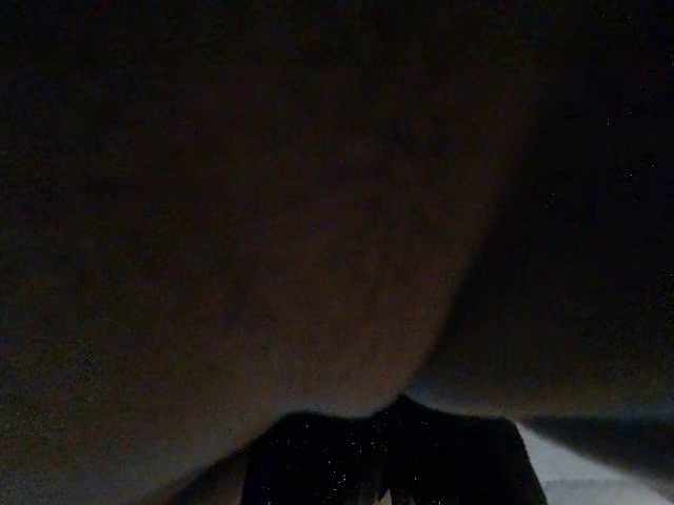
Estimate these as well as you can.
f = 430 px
**Camera-to-spot at pixel (28, 25) range in centimetres? No need to be exact.**
5 cm.

**What's the distance from my viewpoint to the spot at pixel (296, 469) in centimetres? No need to be exact.**
6 cm.

**Give an estimate of the distance between the spot at pixel (296, 469) and the spot at pixel (28, 25). Answer in centimetres. No need to be exact.**
7 cm.

